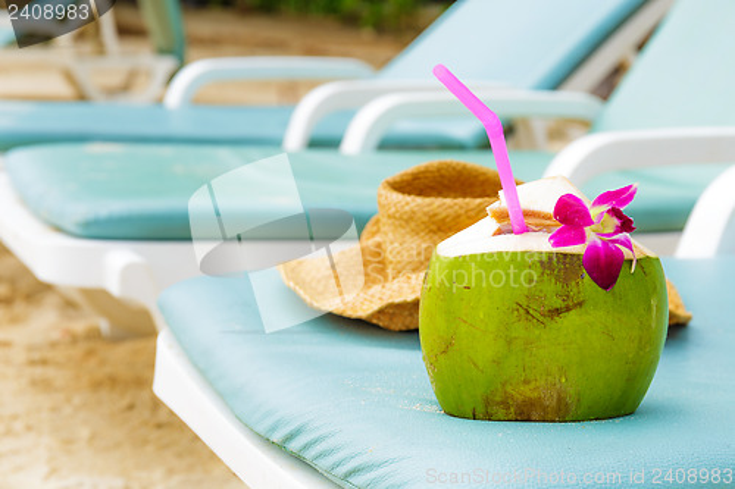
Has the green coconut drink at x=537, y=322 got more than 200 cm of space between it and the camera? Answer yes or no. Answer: No.
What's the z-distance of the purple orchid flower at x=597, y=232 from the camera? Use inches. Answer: Estimated at 38.7 in.
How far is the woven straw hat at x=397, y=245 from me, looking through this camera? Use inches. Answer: I'd say 53.2 in.
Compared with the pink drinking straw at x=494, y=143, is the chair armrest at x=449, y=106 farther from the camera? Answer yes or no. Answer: Yes.
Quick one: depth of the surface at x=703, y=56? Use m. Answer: Estimated at 2.346 m.
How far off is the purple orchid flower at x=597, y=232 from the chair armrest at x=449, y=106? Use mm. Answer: I get 1414 mm.
